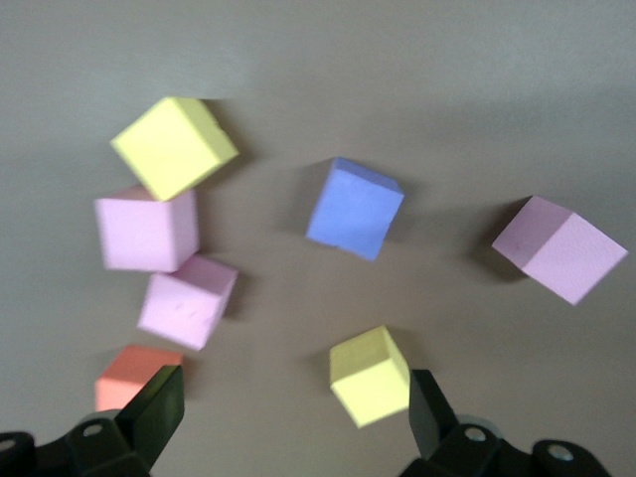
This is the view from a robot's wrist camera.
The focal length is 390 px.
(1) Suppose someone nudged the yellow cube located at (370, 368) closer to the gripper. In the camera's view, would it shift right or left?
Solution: Left
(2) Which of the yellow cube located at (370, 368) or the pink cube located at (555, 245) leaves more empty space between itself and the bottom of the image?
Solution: The pink cube
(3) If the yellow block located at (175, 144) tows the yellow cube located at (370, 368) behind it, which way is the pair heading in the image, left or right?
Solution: Left
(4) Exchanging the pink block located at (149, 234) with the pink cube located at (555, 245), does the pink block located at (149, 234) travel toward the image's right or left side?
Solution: Right
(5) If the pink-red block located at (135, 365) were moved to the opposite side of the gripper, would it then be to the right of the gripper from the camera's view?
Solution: Yes
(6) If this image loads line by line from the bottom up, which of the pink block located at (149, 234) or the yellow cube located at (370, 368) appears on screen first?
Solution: The yellow cube
